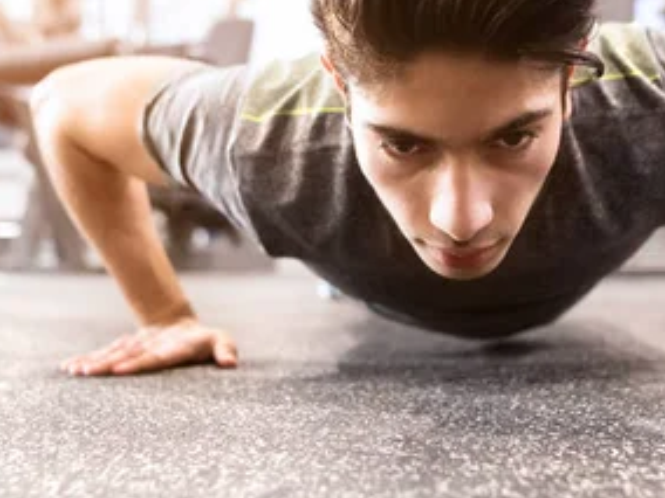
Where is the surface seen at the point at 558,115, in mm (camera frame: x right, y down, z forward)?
(142, -84, 581)

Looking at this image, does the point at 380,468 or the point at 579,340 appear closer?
the point at 380,468

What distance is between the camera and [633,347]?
38.7 inches

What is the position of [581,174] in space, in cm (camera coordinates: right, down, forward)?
(18, -6, 69)

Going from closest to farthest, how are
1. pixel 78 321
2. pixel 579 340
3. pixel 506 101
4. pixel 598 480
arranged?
pixel 598 480 → pixel 506 101 → pixel 579 340 → pixel 78 321

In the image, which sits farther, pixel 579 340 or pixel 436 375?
pixel 579 340

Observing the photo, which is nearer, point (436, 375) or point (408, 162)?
point (408, 162)

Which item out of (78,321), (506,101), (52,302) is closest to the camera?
(506,101)

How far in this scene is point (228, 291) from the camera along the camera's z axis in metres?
2.06

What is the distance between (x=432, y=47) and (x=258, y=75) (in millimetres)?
266

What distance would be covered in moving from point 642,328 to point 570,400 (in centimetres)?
55

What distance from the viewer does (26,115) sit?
8.76 ft

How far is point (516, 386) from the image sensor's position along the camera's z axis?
75 cm

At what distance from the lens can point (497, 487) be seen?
0.44 m

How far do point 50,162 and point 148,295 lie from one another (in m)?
0.16

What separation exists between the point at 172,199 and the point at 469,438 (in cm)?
205

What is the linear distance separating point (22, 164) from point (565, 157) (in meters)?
5.09

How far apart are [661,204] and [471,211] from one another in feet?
0.82

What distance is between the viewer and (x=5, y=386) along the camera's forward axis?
0.83 m

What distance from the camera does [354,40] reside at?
1.87 feet

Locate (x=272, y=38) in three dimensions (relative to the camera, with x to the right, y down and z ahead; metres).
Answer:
(-0.32, -1.15, 5.24)

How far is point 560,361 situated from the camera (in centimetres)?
89

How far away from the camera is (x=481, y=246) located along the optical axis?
589 millimetres
